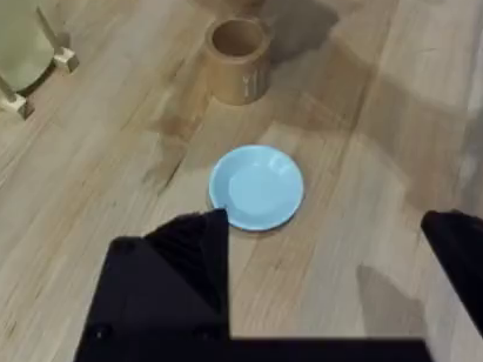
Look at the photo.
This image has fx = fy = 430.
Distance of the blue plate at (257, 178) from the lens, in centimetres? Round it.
About 37cm from the camera.
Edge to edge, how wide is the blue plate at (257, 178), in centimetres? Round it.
Around 8cm across.
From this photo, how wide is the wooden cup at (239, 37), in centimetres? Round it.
About 5cm, judging by the image.
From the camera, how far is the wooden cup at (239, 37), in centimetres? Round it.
39cm, roughly.
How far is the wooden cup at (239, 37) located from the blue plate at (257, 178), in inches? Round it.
Around 5in, point to point.
